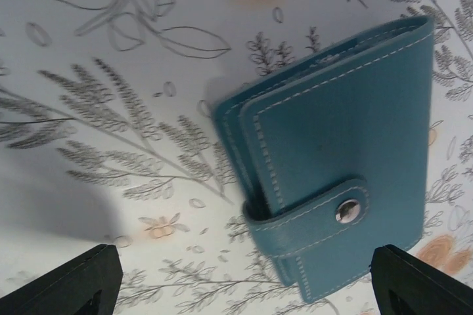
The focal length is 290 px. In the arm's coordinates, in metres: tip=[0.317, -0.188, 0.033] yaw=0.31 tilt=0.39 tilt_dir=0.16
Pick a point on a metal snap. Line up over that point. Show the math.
Metal snap: pixel (347, 212)
Spot straight below the gripper: (223, 214)
Error right in the picture ≈ 0.039 m
Error up in the picture ≈ 0.008 m
Picture right, in the arm's axes = (cos(yaw), sin(yaw)) = (cos(0.31), sin(0.31)) = (0.952, 0.305)
Picture up, in the arm's axes = (-sin(yaw), cos(yaw)) = (-0.305, 0.952)
Move = error right × picture right + error up × picture up = 0.039 × (0.952, 0.305) + 0.008 × (-0.305, 0.952) = (0.035, 0.020) m
Target = tip + move = (0.317, -0.188) + (0.035, 0.020) = (0.352, -0.168) m
Distance to move = √(0.035² + 0.020²) = 0.040 m
Lined up before moving (within 0.02 m)? 0.040 ≥ 0.02, so no
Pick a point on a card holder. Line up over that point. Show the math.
Card holder: pixel (322, 128)
Spot straight below the gripper: (223, 214)
Error right in the picture ≈ 0.026 m
Error up in the picture ≈ 0.042 m
Picture right, in the arm's axes = (cos(yaw), sin(yaw)) = (cos(0.31), sin(0.31)) = (0.952, 0.305)
Picture up, in the arm's axes = (-sin(yaw), cos(yaw)) = (-0.305, 0.952)
Move = error right × picture right + error up × picture up = 0.026 × (0.952, 0.305) + 0.042 × (-0.305, 0.952) = (0.012, 0.048) m
Target = tip + move = (0.317, -0.188) + (0.012, 0.048) = (0.329, -0.140) m
Distance to move = √(0.012² + 0.048²) = 0.049 m
Lined up before moving (within 0.02 m)? 0.049 ≥ 0.02, so no
